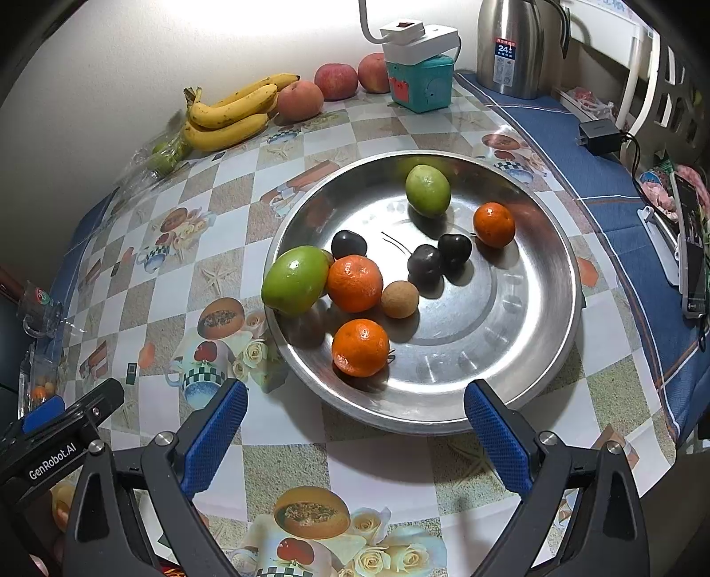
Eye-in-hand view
Carrying the metal bowl near column 501, row 323 to the orange near column 360, row 343 means a horizontal move to the left in the frame.
In distance from the camera, the teal box near column 420, row 87 compared with the orange near column 360, row 343 is farther.
Toward the metal bowl near column 501, row 323, the teal box near column 420, row 87 must move in the image in this vertical direction: down.
In terms of distance from the viewer, the teal box near column 420, row 87 is, compared with the metal bowl near column 501, row 323, farther.
the on-screen vertical direction for getting the teal box near column 420, row 87 to the orange near column 360, row 343 is down
